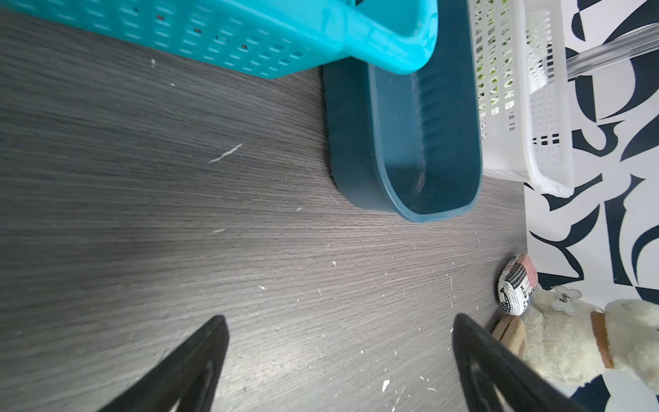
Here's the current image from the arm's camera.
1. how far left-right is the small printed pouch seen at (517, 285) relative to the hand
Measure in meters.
0.312 meters to the right.
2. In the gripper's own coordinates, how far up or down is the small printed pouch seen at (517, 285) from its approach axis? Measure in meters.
0.215 meters down.
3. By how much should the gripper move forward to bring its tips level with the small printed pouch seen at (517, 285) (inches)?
About 8.9 inches.
